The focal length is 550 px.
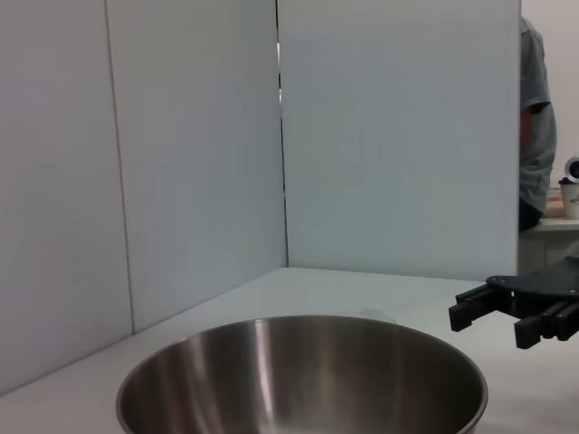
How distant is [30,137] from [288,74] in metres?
0.545

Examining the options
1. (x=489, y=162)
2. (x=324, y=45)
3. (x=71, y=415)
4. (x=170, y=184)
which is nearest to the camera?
(x=71, y=415)

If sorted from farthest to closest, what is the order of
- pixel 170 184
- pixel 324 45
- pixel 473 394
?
pixel 324 45 → pixel 170 184 → pixel 473 394

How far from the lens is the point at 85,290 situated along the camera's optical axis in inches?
24.78

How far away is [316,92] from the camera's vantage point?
98.2cm

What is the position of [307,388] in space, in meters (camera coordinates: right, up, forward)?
(0.018, -0.132, 0.430)

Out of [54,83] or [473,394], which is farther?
[54,83]

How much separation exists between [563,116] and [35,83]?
187.6cm

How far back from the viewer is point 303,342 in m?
0.437

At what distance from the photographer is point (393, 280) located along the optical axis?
2.926 feet

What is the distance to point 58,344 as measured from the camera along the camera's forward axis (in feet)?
1.960

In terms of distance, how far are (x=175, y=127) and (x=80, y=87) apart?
164 millimetres

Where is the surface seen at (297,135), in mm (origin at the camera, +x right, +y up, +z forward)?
(25, 155, 1011)

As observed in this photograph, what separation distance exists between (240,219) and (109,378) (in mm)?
393

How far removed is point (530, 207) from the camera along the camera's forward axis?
1.476 meters

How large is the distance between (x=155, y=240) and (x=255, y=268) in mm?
260

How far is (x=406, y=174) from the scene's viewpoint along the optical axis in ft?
3.018

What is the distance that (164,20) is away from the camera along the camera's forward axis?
28.99 inches

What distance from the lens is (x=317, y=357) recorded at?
0.433m

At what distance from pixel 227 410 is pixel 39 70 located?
395 mm

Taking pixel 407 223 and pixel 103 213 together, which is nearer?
pixel 103 213

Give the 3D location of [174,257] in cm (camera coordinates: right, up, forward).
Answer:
(-15.1, -5.3, 76.4)

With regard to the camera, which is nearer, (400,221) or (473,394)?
(473,394)
